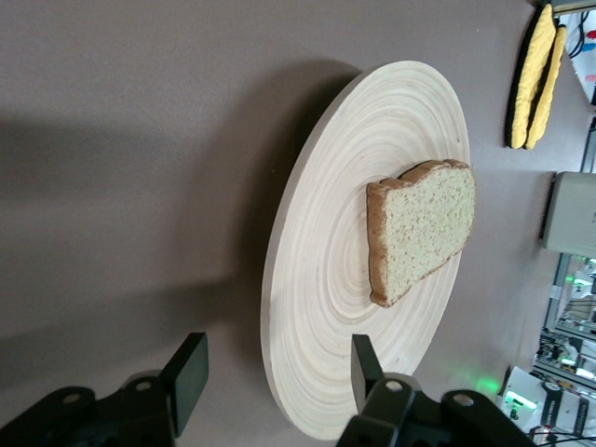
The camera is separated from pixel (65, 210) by 153 mm.
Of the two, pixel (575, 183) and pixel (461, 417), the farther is pixel (575, 183).
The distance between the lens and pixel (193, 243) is 203 mm.
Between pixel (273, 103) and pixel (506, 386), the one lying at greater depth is pixel (506, 386).
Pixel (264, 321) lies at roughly 202 mm from the camera.
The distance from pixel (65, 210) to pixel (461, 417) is 166 mm.
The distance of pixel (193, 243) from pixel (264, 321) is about 59 mm.
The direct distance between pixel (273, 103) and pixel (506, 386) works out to 1308 mm.
